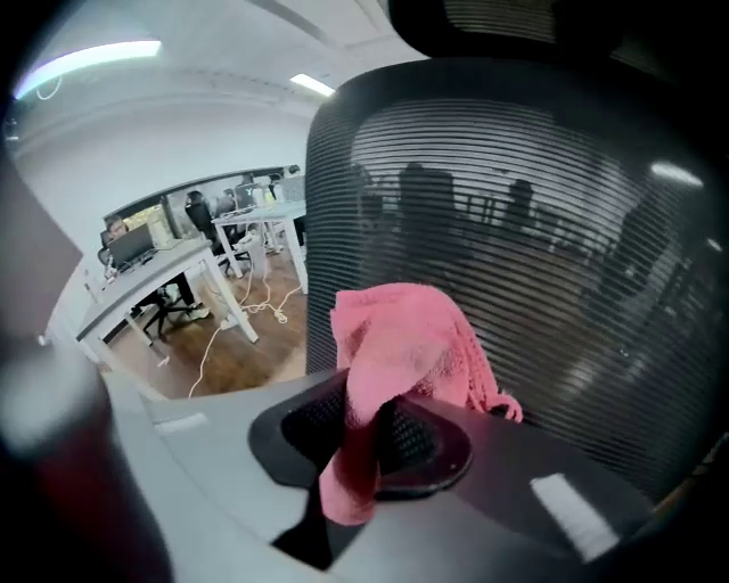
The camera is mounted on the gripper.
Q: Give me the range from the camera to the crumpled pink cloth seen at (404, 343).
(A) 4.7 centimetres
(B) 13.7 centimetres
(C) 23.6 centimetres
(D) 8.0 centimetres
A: D
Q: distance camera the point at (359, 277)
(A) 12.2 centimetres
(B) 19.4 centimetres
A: A
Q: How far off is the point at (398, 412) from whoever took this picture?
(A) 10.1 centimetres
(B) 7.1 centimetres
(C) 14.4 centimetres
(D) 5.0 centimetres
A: B
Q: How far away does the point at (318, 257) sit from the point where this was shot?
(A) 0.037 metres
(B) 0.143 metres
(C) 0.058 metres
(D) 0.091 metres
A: B
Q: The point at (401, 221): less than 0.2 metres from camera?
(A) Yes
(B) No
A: A
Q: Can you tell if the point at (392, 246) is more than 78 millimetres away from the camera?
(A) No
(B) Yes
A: B
